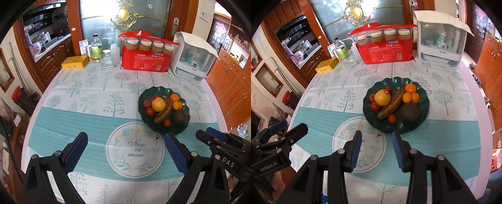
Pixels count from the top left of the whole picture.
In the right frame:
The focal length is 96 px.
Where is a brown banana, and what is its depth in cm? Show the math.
Position in the image: (392, 104)
Edge pixels: (380, 119), (404, 90)
Size in the image = sqrt((404 - 380)^2 + (119 - 90)^2) = 38 px
Actual size ≈ 13.2 cm
Depth = focal length * actual size / size in the image = 96 * 13.2 / 38 = 33.3 cm
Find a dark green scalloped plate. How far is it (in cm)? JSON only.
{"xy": [424, 95], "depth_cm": 31.9}
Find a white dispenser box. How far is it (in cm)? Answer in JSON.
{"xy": [441, 41], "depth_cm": 29.5}
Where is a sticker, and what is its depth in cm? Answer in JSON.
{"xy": [386, 92], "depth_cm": 30.8}
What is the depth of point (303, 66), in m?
1.055
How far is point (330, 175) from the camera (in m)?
0.047
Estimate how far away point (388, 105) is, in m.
0.313
